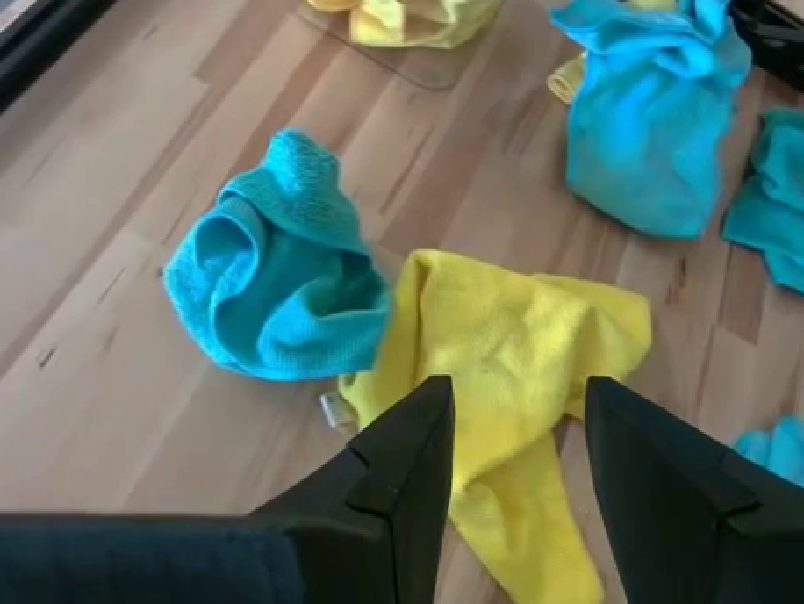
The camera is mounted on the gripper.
Prompt: How much reach is still needed along the approach axis to get level with the yellow towel at (506, 329)? Give it in mm. Roughly is fine. Just the number.
Response: 223

